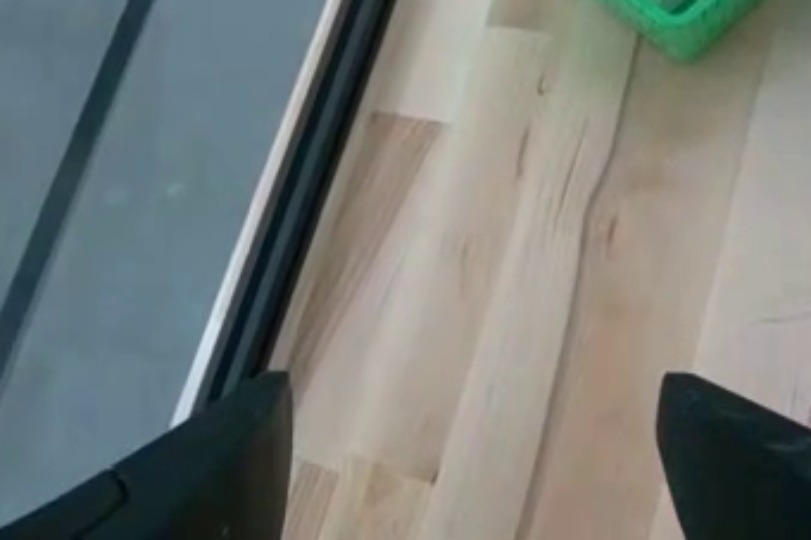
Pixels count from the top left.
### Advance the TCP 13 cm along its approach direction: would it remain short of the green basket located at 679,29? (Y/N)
Y

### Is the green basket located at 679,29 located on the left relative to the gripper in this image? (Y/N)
N

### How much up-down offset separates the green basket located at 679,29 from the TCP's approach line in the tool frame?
up 4.2 cm

